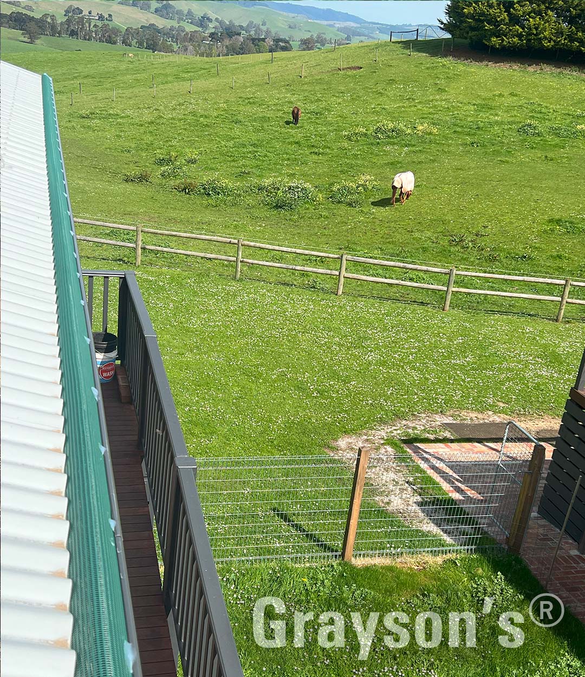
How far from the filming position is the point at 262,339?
1478cm

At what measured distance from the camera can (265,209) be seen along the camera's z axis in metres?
27.9

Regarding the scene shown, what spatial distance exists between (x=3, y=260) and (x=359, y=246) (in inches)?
781

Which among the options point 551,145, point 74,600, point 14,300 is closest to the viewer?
point 74,600

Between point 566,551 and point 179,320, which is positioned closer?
point 566,551

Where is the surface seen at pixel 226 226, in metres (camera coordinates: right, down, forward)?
(-2.36, -3.99, 25.11)

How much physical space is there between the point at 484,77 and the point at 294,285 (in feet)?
90.7

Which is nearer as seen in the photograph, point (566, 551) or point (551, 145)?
point (566, 551)

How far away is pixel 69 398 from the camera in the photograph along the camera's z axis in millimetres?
3576

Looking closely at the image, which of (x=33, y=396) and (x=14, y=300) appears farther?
(x=14, y=300)

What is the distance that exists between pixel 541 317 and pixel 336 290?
546cm

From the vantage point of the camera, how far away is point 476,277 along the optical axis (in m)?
20.3

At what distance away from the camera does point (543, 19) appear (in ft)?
134

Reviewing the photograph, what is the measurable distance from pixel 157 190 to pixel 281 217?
247 inches

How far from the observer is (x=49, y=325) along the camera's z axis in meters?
4.28

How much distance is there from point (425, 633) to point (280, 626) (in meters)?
1.47

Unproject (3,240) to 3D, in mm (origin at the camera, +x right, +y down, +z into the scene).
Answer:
(-2134, -722, 5203)

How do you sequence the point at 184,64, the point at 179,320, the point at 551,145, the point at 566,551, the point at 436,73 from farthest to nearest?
the point at 184,64 → the point at 436,73 → the point at 551,145 → the point at 179,320 → the point at 566,551

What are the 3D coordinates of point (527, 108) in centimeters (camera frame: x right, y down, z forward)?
(1218, -1196, 3656)

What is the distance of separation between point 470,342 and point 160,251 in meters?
9.46

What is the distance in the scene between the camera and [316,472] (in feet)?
32.0

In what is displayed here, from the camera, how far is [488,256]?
23.2 metres

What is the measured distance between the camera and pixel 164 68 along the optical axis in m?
55.7
